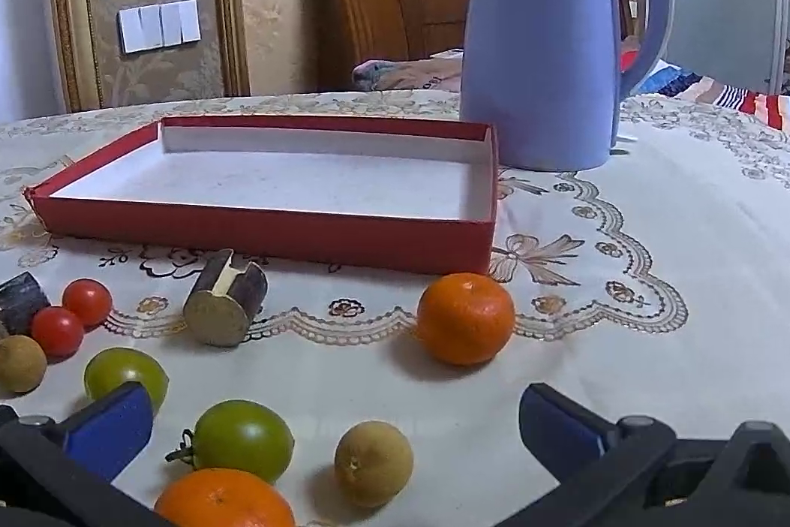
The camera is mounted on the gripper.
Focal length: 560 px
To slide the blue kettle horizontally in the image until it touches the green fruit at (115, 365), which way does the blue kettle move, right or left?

Left.

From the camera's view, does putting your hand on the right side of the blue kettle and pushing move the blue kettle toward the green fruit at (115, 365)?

Yes.

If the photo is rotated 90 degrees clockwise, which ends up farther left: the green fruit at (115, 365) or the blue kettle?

The green fruit.

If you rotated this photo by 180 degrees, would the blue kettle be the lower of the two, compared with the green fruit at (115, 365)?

Yes.

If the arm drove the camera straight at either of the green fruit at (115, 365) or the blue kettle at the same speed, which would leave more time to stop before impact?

The blue kettle.

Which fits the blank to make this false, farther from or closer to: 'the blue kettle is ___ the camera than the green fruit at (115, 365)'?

Closer to.

